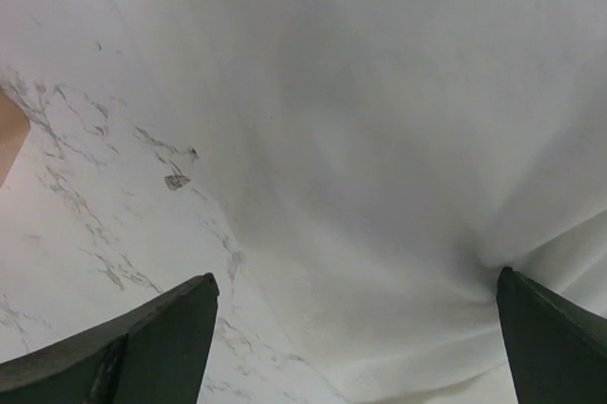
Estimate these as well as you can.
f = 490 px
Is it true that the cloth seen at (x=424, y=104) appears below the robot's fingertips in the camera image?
No.

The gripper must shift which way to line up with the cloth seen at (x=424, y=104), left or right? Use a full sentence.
Relative to the gripper, the cloth is on the right.

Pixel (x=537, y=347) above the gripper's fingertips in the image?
No.

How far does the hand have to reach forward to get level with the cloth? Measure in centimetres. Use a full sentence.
To be level with the cloth, the gripper must still advance 2.4 centimeters.

